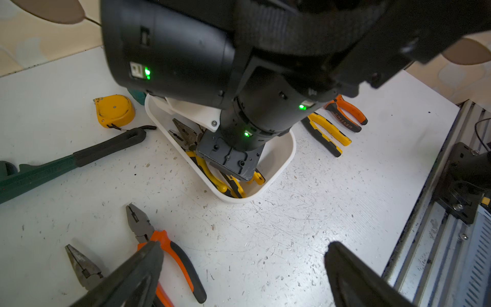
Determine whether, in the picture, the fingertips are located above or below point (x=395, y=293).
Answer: above
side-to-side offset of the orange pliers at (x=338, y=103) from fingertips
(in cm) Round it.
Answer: right by 22 cm
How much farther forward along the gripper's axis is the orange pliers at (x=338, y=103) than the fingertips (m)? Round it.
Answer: approximately 0.35 m
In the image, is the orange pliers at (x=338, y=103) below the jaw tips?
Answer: no
